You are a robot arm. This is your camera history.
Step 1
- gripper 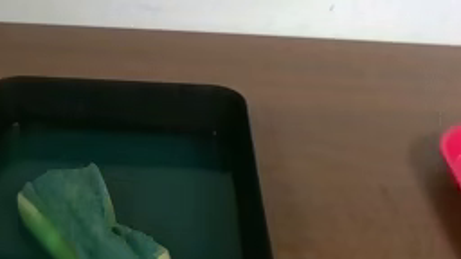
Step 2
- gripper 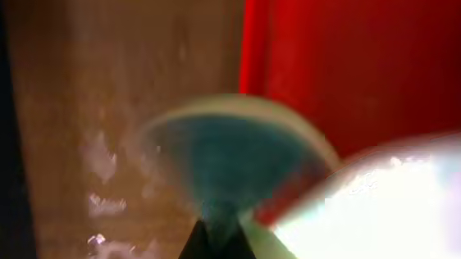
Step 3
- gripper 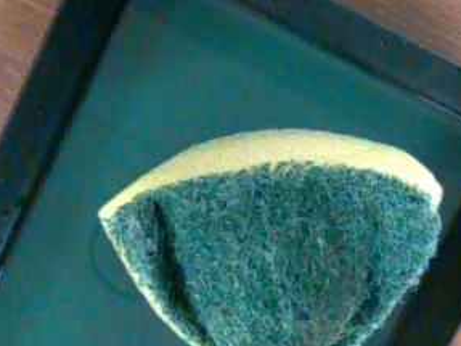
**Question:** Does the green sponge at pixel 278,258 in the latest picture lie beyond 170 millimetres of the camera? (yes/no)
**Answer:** no

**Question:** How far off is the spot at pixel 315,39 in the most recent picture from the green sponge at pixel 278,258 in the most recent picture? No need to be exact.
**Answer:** 170 millimetres

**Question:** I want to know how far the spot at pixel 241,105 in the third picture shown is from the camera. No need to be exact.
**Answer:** 236 millimetres

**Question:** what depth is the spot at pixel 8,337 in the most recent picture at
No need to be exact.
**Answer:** 240 millimetres

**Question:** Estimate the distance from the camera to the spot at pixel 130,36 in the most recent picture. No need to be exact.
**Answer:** 239 millimetres

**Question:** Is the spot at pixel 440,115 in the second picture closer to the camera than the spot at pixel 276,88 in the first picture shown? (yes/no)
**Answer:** yes

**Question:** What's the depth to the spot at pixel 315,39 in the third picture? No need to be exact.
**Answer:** 231 millimetres

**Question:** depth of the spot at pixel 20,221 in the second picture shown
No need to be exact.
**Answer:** 171 millimetres

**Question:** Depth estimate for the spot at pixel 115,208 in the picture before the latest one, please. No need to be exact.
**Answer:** 178 millimetres

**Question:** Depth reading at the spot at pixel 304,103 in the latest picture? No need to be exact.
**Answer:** 234 millimetres

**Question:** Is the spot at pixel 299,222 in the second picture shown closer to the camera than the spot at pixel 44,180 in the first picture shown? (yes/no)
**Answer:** yes

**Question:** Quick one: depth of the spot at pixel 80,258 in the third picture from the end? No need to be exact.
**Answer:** 295 millimetres

